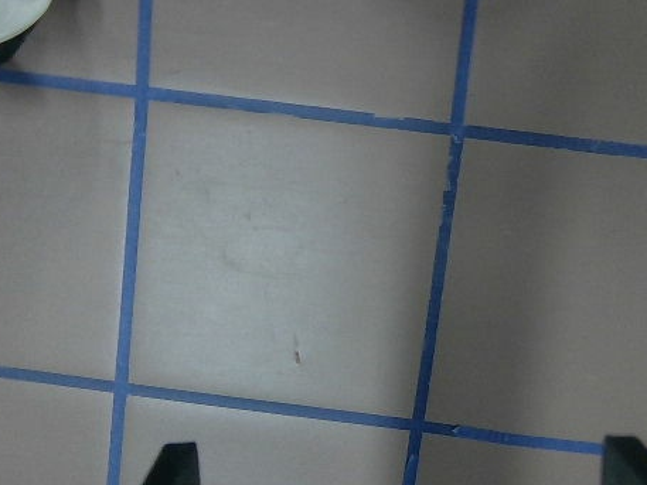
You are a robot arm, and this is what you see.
camera to the spot at (x=439, y=417) distance pls About 21.0 inches
Could you work out the distance between the spot at (x=218, y=72) and the spot at (x=414, y=217)? About 7.2 inches
How far do you reckon the spot at (x=450, y=113) is from the spot at (x=439, y=417)? About 9.6 inches
Not the pixel distance, the real one: how far is the spot at (x=459, y=191) from the spot at (x=3, y=471)? About 17.3 inches
